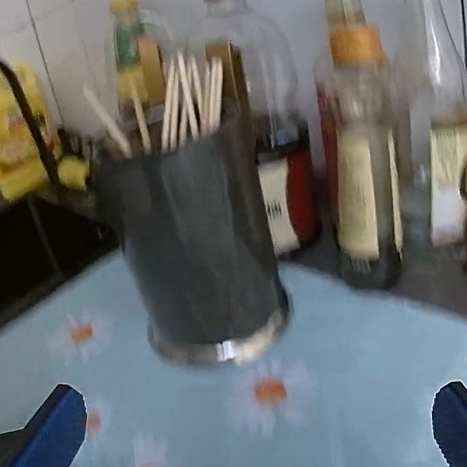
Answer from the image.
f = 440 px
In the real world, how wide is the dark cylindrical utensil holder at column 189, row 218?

9.6 centimeters

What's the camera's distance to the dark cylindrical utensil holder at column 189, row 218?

25.2 centimeters

